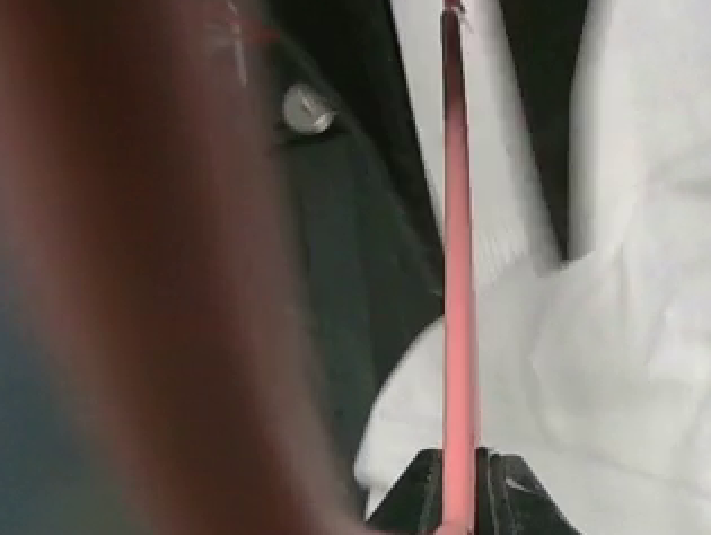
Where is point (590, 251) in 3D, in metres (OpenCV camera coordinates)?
(0.100, -0.007, 0.372)

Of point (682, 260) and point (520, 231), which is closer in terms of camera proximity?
point (682, 260)

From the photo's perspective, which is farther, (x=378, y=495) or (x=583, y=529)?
(x=378, y=495)

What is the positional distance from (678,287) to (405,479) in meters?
0.261

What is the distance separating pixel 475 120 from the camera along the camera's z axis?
1.384 ft

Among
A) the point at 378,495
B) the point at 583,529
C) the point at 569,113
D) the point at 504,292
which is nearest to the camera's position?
the point at 569,113

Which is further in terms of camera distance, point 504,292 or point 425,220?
point 504,292

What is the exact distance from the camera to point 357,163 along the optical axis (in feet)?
1.459

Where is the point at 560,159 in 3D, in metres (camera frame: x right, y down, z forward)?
(0.038, -0.020, 0.162)

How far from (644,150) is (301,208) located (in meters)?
0.169

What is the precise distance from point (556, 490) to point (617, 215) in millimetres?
122

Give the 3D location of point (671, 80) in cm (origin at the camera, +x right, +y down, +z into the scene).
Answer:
(13.8, -8.2, 38.1)

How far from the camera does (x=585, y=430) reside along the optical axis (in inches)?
13.23

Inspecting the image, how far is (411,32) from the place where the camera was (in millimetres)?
454

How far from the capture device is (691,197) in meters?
0.360

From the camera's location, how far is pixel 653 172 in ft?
1.220

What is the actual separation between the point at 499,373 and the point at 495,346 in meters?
0.011

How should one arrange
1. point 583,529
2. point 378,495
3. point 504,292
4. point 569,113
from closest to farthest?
point 569,113 → point 583,529 → point 378,495 → point 504,292

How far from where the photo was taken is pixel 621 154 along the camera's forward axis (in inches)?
15.02

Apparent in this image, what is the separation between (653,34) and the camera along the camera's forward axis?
0.393 metres

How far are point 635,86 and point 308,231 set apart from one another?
6.66 inches

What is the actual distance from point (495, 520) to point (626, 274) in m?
0.276

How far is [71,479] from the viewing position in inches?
18.44
